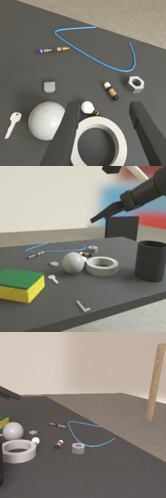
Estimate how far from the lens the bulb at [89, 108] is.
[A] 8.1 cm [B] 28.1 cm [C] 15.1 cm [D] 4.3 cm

[B]

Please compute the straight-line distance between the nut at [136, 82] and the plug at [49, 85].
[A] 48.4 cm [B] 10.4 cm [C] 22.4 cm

[C]

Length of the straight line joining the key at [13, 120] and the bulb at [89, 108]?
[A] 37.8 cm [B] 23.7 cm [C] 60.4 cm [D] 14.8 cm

[D]

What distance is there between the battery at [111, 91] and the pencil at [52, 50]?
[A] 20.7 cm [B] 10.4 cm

[A]

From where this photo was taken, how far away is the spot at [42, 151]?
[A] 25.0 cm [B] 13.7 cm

[A]

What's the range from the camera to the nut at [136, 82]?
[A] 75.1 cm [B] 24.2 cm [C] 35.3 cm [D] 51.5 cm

[C]

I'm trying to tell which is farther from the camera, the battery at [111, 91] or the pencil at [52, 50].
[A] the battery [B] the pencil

[B]

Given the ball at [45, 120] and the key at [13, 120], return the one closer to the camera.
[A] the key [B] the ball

[B]

